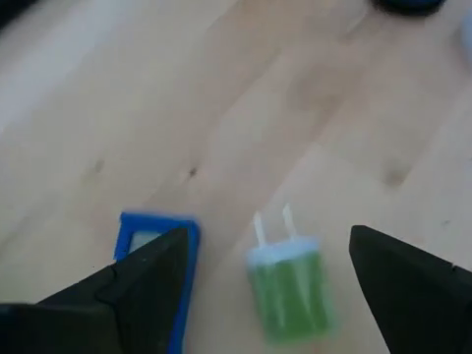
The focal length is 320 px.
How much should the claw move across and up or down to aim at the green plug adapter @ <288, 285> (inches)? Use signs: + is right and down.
[0.3, 0.9]

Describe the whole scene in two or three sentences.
A blurry view looks down on a pale wooden surface with a few dark knots. A green and white object with two white prongs lies between two black gripper fingers, and a blue-edged object is partly hidden behind the left finger. Parts of a dark object and a pale one show at the top right.

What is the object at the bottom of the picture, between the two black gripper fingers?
It looks like a green and white plug or adapter with two white prongs.

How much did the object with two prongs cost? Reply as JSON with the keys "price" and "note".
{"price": null, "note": "The photo doesn't show what it cost, so I can't tell."}

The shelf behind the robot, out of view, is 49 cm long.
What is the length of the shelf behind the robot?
It is 49 cm.

